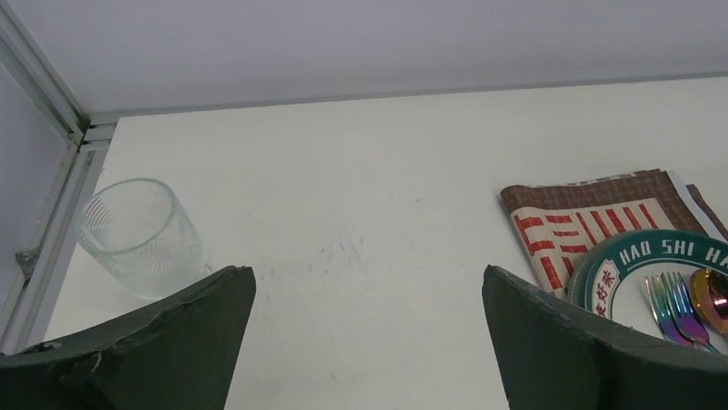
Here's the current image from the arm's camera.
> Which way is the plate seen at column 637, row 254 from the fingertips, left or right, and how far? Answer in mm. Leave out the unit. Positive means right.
+243
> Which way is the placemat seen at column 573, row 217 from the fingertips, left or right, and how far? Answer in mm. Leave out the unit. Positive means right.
+210
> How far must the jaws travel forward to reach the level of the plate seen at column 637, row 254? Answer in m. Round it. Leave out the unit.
0.13
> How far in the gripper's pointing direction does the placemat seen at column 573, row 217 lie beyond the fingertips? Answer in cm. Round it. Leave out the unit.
19
